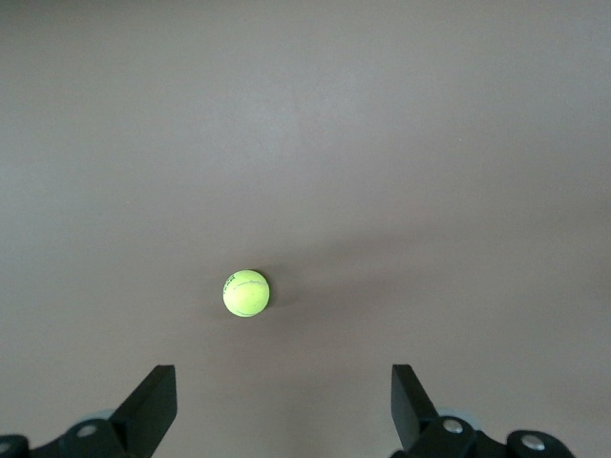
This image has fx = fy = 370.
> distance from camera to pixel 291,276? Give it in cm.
Along the camera's viewing axis, pixel 291,276 is 56.6cm out.
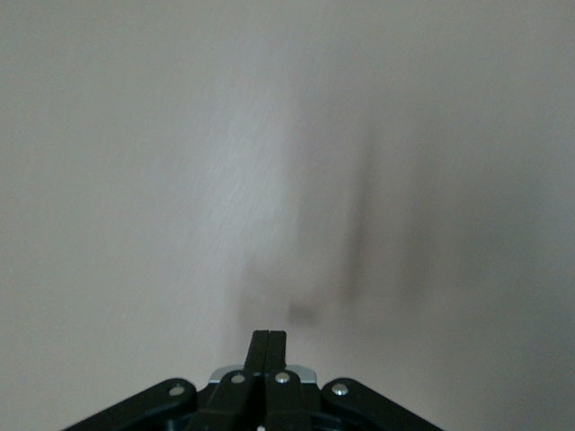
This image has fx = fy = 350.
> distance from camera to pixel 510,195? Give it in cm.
Along the camera's viewing axis, pixel 510,195 is 17.4cm out.
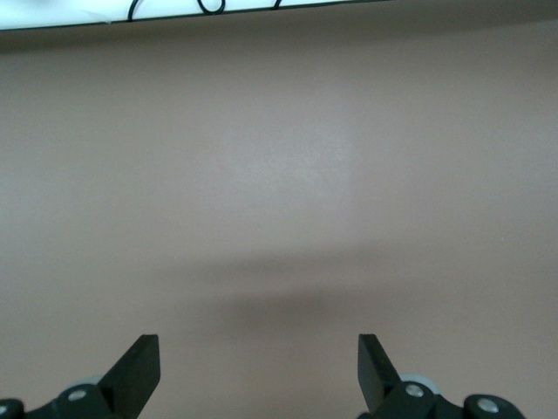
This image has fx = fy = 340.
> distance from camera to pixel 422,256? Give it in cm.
Along the camera's viewing axis, pixel 422,256 is 50.1cm out.
